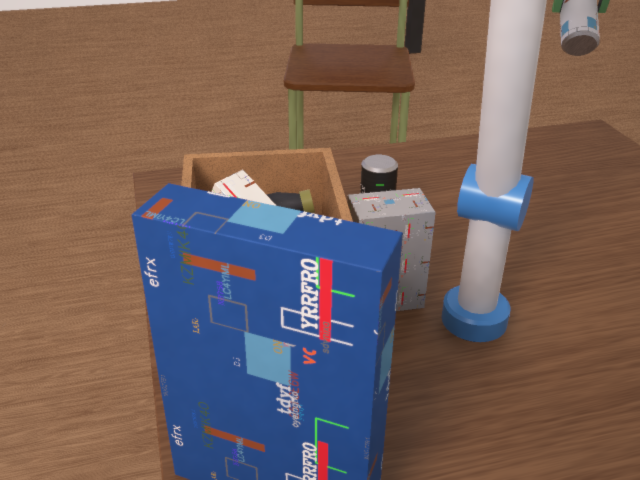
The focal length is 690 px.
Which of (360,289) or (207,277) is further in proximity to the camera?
(207,277)

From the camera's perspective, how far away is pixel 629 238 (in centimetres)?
107.9

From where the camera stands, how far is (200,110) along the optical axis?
3229mm

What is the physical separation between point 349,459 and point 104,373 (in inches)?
53.02

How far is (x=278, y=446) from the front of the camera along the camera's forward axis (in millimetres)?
616

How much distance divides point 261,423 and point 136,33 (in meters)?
4.02

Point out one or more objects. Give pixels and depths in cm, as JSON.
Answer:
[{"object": "box", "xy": [268, 336], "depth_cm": 54.6}]

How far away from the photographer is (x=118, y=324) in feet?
6.41

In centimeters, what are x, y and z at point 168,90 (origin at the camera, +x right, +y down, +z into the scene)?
(-75.7, -74.7, 343.5)

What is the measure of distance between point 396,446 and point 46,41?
13.080 feet

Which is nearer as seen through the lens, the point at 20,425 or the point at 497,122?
the point at 497,122

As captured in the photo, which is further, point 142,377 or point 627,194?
point 142,377

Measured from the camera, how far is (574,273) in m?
1.00

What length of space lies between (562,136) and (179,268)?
106.5 centimetres

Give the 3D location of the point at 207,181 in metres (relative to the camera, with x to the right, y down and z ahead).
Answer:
(-0.155, -0.080, 0.946)

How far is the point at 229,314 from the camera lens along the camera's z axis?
54.9cm

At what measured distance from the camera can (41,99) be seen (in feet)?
10.91

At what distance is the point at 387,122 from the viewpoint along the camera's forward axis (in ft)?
10.28
